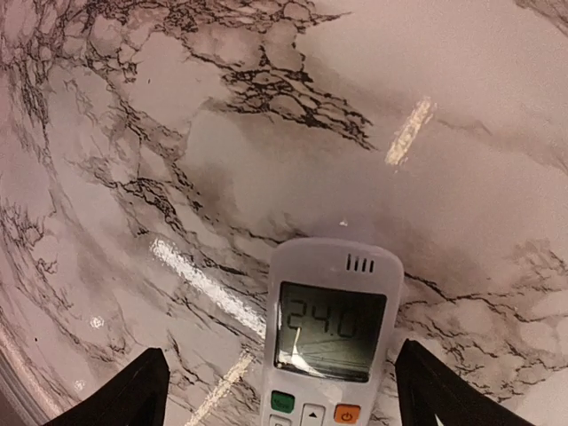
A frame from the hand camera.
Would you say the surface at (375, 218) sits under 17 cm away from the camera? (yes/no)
yes

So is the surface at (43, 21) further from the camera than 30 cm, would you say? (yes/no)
no

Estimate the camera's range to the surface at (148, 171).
approximately 14.0 cm

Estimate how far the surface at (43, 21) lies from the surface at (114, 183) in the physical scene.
approximately 17.7 cm

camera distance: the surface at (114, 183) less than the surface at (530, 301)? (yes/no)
no

